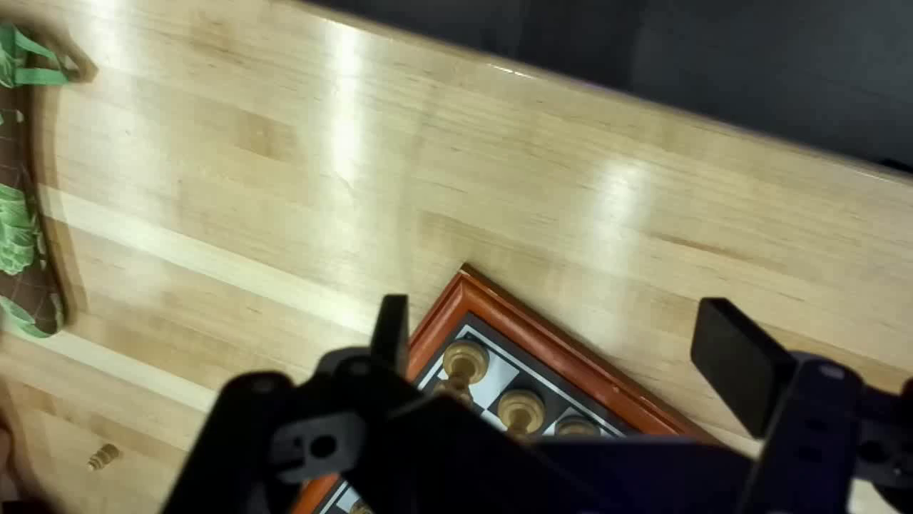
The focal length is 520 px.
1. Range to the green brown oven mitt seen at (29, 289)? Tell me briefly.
Close to 41.7 cm.
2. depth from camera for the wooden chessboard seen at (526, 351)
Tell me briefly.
Looks like 33.2 cm.
